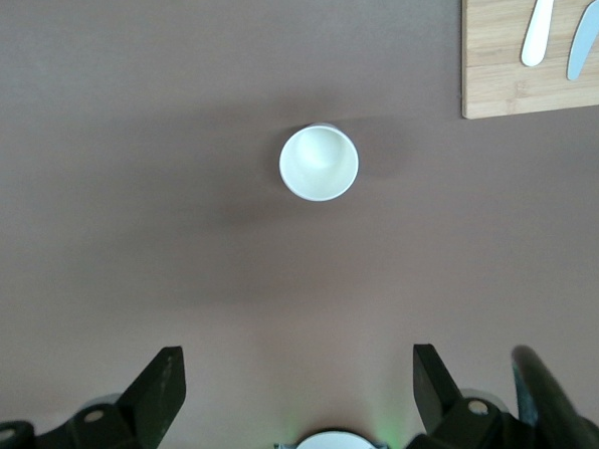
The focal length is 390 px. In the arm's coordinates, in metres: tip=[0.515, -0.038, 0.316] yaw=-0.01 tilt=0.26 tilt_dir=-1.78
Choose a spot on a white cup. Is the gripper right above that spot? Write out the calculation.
White cup: pixel (318, 160)
Going straight down, the gripper lands at: (324, 167)
Gap right in the image ~ -0.008 m
Gap up in the image ~ 0.006 m
Image right, in the arm's axes = (cos(yaw), sin(yaw)) = (cos(-0.01), sin(-0.01)) = (1.000, -0.010)
Image up, in the arm's axes = (-sin(yaw), cos(yaw)) = (0.010, 1.000)
Move = gap right * image right + gap up * image up = -0.008 * (1.000, -0.010) + 0.006 * (0.010, 1.000) = (-0.008, 0.006) m
Target = tip + move = (0.515, -0.038) + (-0.008, 0.006) = (0.507, -0.032) m
Distance to move = sqrt((-0.008)**2 + 0.006**2) = 0.010 m
Lined up (within 0.02 m)? 0.010 < 0.02, so yes
